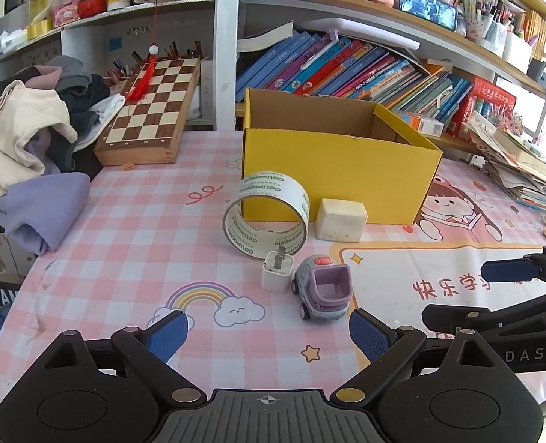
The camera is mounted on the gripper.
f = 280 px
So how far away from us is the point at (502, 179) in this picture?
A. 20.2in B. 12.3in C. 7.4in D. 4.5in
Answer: A.
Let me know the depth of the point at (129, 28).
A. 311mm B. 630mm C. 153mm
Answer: B.
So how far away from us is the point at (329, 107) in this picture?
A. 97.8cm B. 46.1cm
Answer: B.
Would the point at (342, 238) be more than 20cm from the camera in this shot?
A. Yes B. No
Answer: A.
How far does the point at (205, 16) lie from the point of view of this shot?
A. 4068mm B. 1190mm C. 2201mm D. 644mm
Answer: D.
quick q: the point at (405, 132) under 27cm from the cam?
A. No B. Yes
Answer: A.
